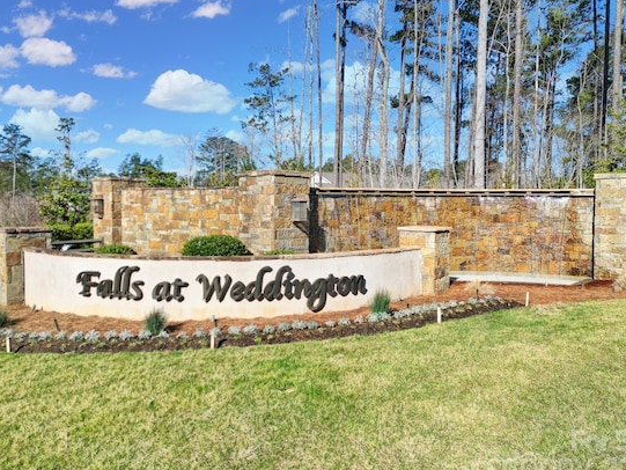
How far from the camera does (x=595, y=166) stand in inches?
654

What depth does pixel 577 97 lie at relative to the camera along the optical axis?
28090 millimetres

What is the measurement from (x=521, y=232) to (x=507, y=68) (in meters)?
14.9

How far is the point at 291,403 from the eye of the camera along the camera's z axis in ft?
14.8

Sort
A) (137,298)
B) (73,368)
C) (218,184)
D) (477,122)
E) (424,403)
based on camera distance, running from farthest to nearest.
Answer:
1. (218,184)
2. (477,122)
3. (137,298)
4. (73,368)
5. (424,403)

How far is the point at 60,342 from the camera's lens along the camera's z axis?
657 centimetres

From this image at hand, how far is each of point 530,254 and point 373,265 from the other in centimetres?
570

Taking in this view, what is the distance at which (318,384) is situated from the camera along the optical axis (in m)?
4.93

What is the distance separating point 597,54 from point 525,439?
91.4ft

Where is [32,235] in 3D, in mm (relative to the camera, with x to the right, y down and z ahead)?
(-5372, 7, 8931)

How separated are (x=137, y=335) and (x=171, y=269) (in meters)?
1.19

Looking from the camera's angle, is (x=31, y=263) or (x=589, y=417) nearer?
(x=589, y=417)

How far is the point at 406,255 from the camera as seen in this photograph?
8.74 meters

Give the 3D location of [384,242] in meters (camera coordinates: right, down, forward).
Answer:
(1.89, 0.19, 12.12)

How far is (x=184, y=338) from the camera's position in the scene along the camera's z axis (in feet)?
21.3

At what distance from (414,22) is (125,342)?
22401 mm

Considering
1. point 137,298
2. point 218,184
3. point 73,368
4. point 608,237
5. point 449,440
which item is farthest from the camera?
point 218,184

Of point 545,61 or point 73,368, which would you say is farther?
point 545,61

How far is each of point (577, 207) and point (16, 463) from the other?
11639 millimetres

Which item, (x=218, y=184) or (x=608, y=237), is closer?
(x=608, y=237)

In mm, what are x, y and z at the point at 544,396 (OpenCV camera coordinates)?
(2263, 1576, 4518)

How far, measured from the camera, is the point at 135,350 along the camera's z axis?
6.19 meters

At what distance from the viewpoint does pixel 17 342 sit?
662 cm
